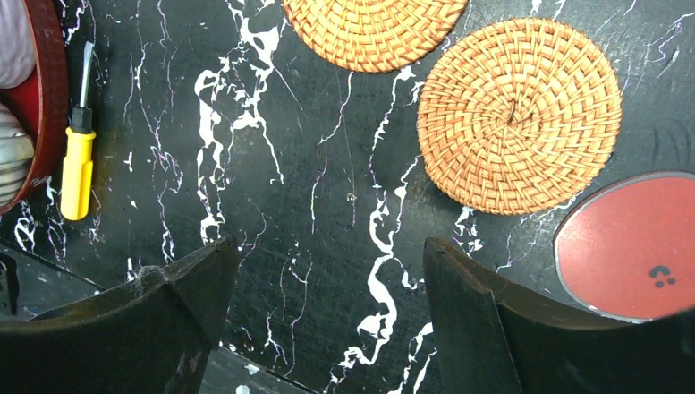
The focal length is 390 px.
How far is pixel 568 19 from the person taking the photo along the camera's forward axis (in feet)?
0.601

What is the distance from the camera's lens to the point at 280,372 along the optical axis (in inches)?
12.06

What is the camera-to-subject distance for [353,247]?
0.255 m

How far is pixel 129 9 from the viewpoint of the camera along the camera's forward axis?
265 mm

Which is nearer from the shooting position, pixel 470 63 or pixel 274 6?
pixel 470 63

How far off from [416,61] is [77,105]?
25.3cm

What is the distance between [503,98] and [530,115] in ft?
0.054

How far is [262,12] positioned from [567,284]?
23.7 centimetres

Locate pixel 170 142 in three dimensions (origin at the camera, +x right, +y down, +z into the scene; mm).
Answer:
(-130, -40, 284)

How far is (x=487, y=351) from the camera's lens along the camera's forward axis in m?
0.082

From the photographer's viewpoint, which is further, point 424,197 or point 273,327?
point 273,327

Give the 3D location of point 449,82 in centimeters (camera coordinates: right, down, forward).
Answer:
(5.4, -6.0, 20.4)

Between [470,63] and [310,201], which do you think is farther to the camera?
[310,201]

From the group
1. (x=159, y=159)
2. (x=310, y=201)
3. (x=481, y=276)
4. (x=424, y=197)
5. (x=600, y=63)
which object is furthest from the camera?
(x=159, y=159)

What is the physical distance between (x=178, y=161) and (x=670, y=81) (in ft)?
0.969

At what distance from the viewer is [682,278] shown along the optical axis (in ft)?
0.638

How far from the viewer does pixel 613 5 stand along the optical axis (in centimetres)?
17.6

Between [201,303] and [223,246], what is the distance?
2.5cm

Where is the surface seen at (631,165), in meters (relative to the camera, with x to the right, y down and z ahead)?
(0.140, -0.016, 0.190)

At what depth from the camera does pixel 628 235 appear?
0.648ft

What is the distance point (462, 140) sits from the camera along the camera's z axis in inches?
8.18

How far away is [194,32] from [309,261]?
170 millimetres

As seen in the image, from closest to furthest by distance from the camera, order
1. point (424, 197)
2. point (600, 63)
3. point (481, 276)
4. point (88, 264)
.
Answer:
point (481, 276) → point (600, 63) → point (424, 197) → point (88, 264)
